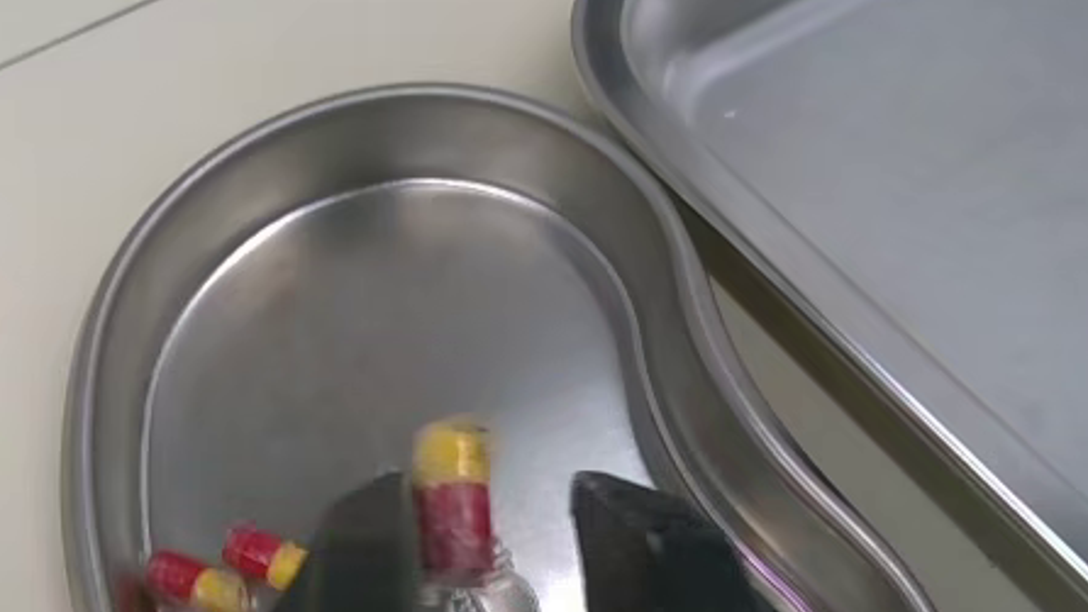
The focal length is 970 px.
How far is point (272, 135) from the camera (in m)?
0.179
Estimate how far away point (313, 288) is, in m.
0.181
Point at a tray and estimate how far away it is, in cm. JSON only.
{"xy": [896, 57], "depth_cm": 21.8}
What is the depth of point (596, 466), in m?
0.160
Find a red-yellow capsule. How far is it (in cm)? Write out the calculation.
Position in the image: (176, 576)
Edges: (147, 568), (246, 602)
Size in the image = √((246 - 147)² + (602 - 568)²) = 105 px
Physical size ≈ 1.6 cm
Distance = focal length × physical size / size in the image = 970 × 1.6 / 105 = 14.8 cm
